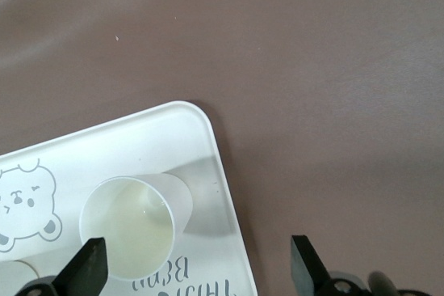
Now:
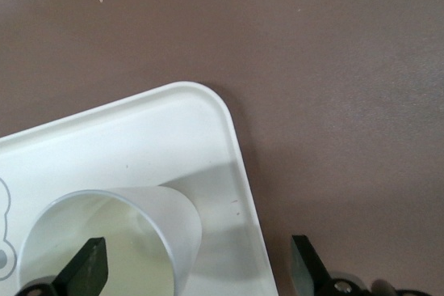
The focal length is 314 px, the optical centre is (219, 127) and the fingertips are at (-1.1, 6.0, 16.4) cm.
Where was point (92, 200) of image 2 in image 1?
[120, 183]
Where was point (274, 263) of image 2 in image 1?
[242, 224]
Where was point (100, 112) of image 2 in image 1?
[119, 122]
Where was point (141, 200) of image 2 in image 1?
[152, 182]
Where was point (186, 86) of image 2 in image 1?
[179, 104]
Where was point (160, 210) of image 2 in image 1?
[165, 189]
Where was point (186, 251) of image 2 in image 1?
[182, 217]
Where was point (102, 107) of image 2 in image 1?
[120, 119]
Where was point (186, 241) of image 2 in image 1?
[183, 211]
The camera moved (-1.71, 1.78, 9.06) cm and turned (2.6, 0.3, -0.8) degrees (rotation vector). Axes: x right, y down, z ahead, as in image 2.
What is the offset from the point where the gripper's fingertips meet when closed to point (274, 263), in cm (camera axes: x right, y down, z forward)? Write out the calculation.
Same point in image 1: (242, 224)
Lens distortion: small
Corrected for the turn = (242, 224) rotated by (-2.6, -0.3, 0.8) degrees = (239, 240)
Disparity in x = 239 - 274 = -35 px
Pixels from centre = 239 - 219 = 20 px
Depth = (focal length × move right - pixels from centre × move ahead) / disparity = (314 × (-1.71) - 20 × 9.06) / (-35) = (-536.94 - 181.2) / (-35) = -718.14 / (-35) = 20.5 cm
Right of the camera = (x - centre x) × depth / focal length = (274 - 219) × 20.5 / 314 = 3.6 cm
Down from the camera = (y - centre y) × depth / focal length = (263 - 127) × 20.5 / 314 = 8.9 cm
Offset = (right, down, depth) - fingertips = (3.6, 8.9, 20.5) - (-1.1, 6.0, 16.4) = (4.7, 2.9, 4.1) cm
Between the fingers? no
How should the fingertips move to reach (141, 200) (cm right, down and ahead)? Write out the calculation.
Same point in image 1: (152, 182)
Lens distortion: small
Corrected for the turn = (152, 182) rotated by (-2.6, -0.3, 0.8) degrees = (149, 196)
Disparity in x = 149 - 141 = 8 px, too small to triangulate
Depth by eye ≈ 15.4 cm
Right of the camera = (x - centre x) × depth / focal length = (141 - 219) × 15.4 / 314 = -3.8 cm
Down from the camera = (y - centre y) × depth / focal length = (200 - 127) × 15.4 / 314 = 3.6 cm
Offset = (right, down, depth) - fingertips = (-3.8, 3.6, 15.4) - (-1.1, 6.0, 16.4) = (-2.7, -2.4, -1.0) cm
Between the fingers? no
